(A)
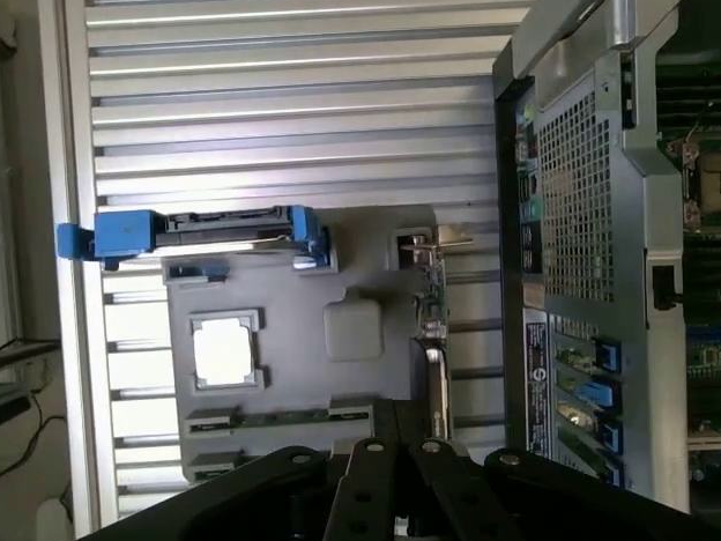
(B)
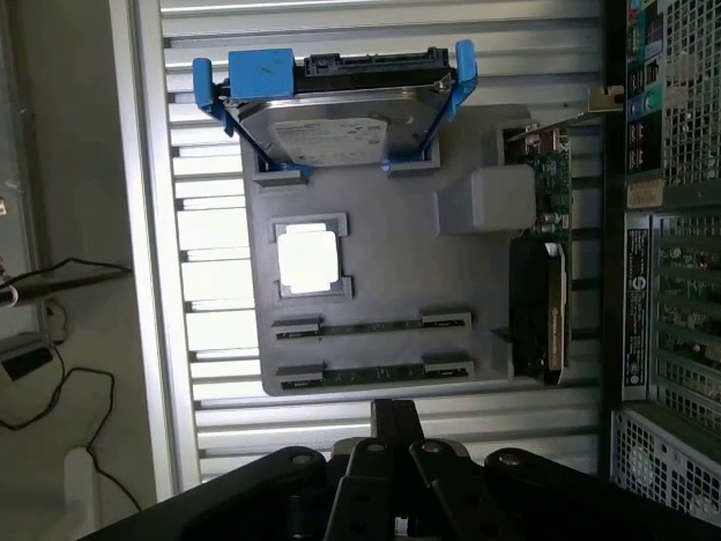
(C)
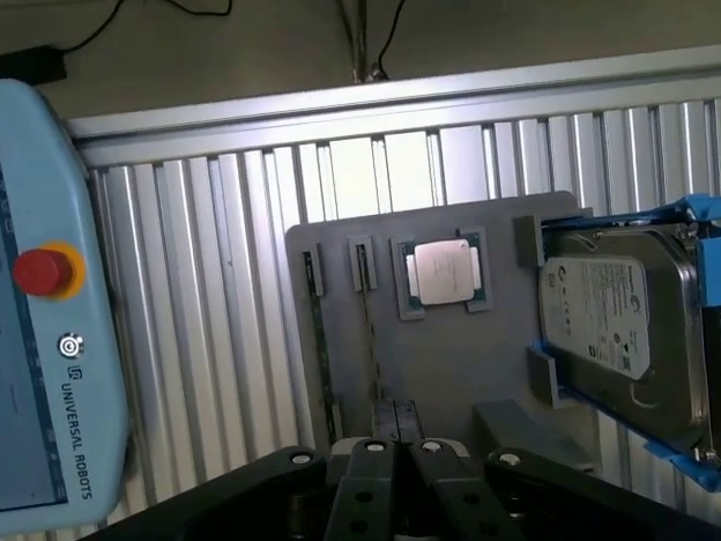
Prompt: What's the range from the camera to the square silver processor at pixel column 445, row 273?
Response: approx. 30.9cm

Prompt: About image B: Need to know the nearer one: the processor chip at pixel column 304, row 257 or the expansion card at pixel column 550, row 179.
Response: the expansion card

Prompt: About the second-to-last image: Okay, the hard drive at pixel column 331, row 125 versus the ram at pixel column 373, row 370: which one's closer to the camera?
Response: the hard drive

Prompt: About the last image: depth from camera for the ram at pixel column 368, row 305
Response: approx. 32.1cm

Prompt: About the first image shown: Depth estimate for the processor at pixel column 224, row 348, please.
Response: approx. 34.9cm

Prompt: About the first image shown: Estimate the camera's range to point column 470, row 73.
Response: approx. 36.9cm

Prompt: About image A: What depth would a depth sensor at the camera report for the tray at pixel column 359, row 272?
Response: approx. 36.4cm

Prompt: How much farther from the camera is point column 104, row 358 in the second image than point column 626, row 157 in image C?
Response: 88.2cm

